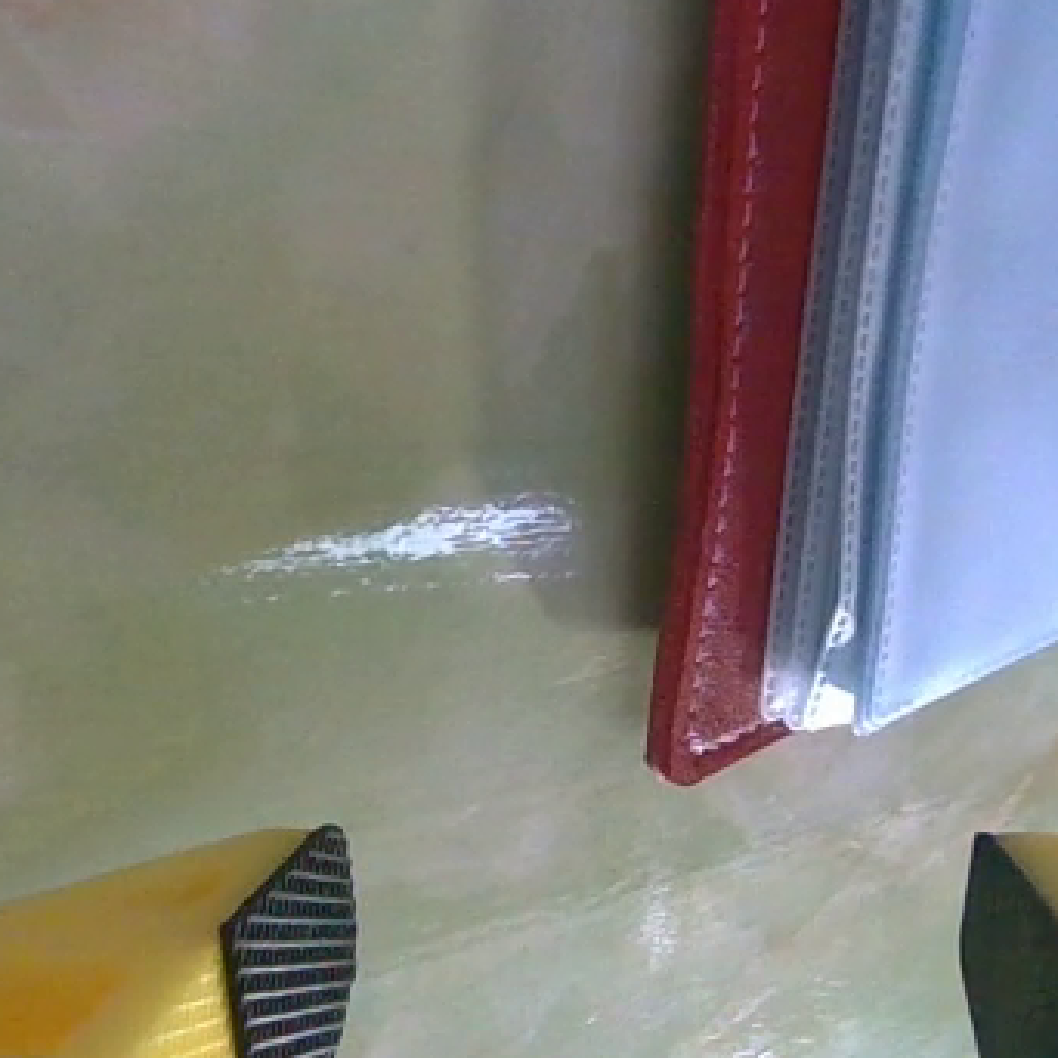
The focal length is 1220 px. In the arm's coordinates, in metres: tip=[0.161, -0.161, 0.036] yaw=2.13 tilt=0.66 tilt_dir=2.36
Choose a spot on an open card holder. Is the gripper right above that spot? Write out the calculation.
Open card holder: at (1044, 221)
Spot straight below the gripper: (481, 662)
Gap right in the image ≈ 0.059 m
Gap up in the image ≈ 0.038 m
Image right, in the arm's axes = (cos(yaw), sin(yaw)) = (cos(2.13), sin(2.13)) = (-0.531, 0.848)
Image up, in the arm's axes = (-sin(yaw), cos(yaw)) = (-0.848, -0.531)
Move = gap right × image right + gap up × image up = 0.059 × (-0.531, 0.848) + 0.038 × (-0.848, -0.531) = (-0.064, 0.030) m
New position = tip + move = (0.161, -0.161) + (-0.064, 0.030) = (0.097, -0.131) m
Distance to move = √((-0.064)² + 0.030²) = 0.071 m
Lined up (within 0.02 m)? 0.071 ≥ 0.02, so no
